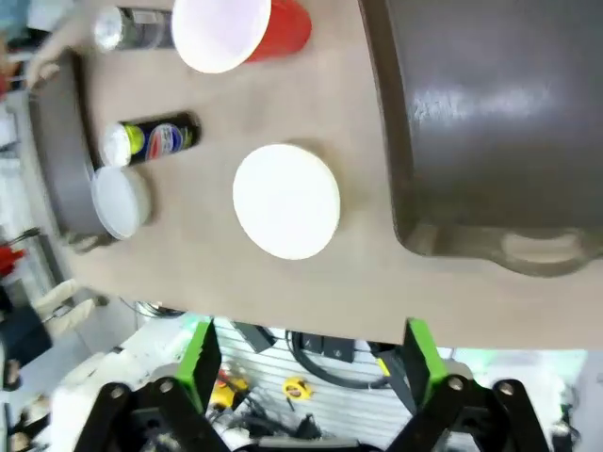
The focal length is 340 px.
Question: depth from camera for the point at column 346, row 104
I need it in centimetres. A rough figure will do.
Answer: Maybe 31cm.

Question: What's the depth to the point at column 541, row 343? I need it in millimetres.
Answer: The depth is 307mm.

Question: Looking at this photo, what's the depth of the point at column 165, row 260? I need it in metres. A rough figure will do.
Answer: Roughly 0.52m.

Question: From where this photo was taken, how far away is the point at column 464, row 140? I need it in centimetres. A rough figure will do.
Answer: 27cm or so.

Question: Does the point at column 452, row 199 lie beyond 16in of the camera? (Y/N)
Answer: N

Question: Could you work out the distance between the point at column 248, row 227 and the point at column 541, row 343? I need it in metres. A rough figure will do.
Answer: 0.35m or so.

